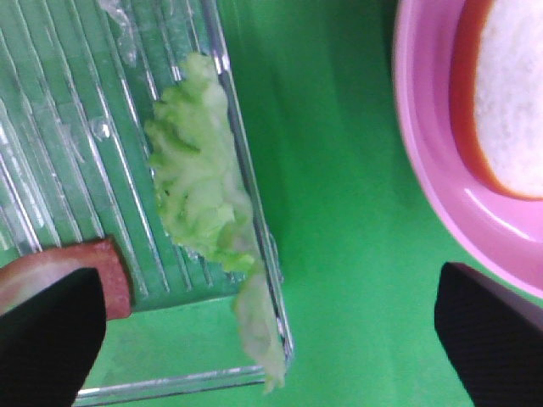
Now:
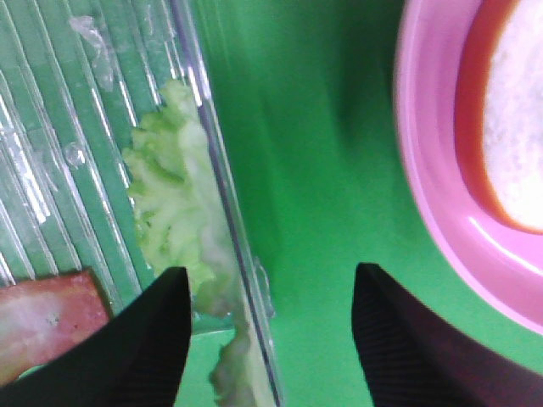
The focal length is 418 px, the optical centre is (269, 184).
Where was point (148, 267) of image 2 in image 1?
[166, 234]
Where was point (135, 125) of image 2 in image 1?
[156, 99]
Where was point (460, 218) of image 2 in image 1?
[456, 188]
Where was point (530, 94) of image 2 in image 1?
[517, 66]
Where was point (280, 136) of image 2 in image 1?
[289, 111]
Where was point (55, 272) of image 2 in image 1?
[79, 240]
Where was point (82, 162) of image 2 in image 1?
[107, 135]
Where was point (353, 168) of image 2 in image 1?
[356, 140]
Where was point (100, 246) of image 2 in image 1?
[121, 214]
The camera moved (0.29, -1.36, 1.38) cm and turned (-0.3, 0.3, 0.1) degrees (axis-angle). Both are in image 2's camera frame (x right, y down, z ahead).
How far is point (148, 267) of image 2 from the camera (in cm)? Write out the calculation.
In image 1: (166, 234)
Lens distortion: small
Corrected for the turn = (166, 234) rotated by (0.3, -0.3, -0.1) degrees = (164, 232)
Shift in y = 232 - 267 = -35 px
Pixels from centre = 232 - 184 = 48 px
Depth = (focal length * move down - pixels from centre * move ahead) / shift = (418 * (-1.36) - 48 * 1.38) / (-35) = (-568.48 - 66.24) / (-35) = -634.72 / (-35) = 18.1 cm
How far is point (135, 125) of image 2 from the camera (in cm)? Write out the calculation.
In image 1: (156, 99)
Lens distortion: small
Corrected for the turn = (156, 99) rotated by (0.3, -0.3, -0.1) degrees = (153, 97)
Shift in y = 97 - 125 = -28 px
Pixels from centre = 97 - 184 = -87 px
Depth = (focal length * move down - pixels from centre * move ahead) / shift = (418 * (-1.36) - (-87) * 1.38) / (-28) = (-568.48 - (-120.06)) / (-28) = -448.42 / (-28) = 16.0 cm
